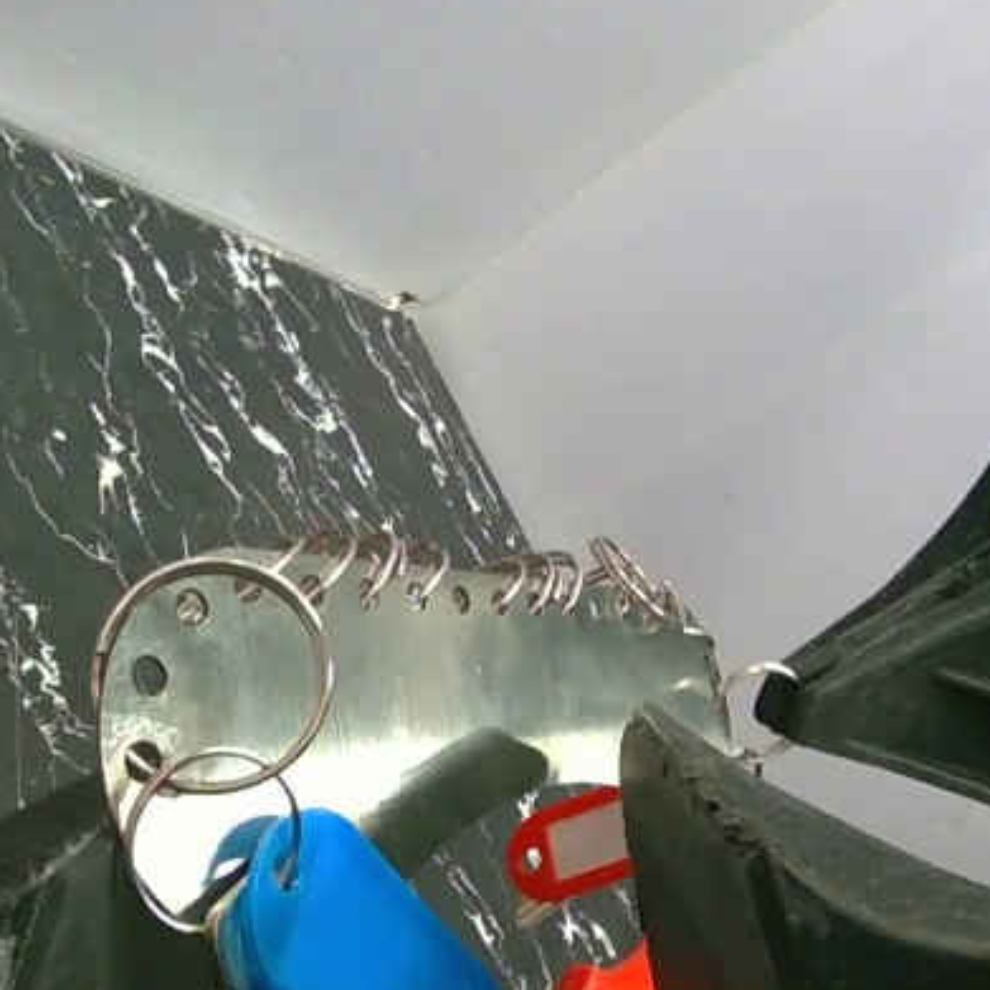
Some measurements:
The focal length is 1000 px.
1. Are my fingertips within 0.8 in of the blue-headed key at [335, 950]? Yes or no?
No.
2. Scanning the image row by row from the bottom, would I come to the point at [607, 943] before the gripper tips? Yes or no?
Yes.
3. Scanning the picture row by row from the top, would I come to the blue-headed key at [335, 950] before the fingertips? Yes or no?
No.
